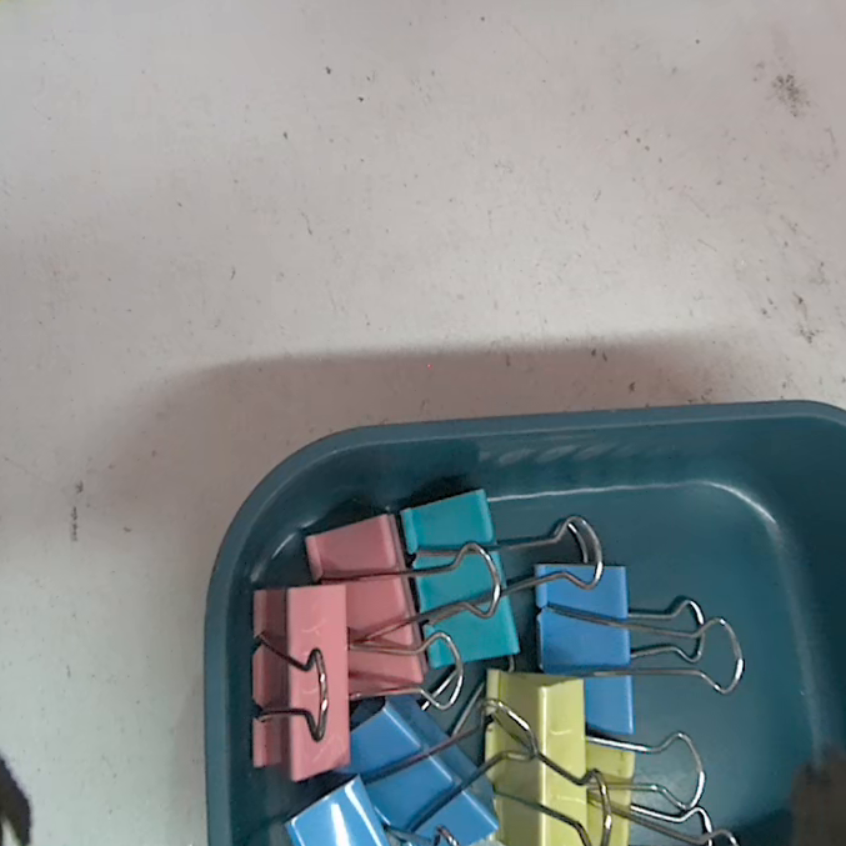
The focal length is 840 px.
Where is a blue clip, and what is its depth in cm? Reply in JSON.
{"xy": [579, 649], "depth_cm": 28.6}
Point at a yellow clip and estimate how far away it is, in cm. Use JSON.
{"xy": [545, 805], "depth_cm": 25.9}
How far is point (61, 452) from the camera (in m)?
0.28
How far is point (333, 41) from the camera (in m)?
0.35
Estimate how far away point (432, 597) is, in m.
0.28
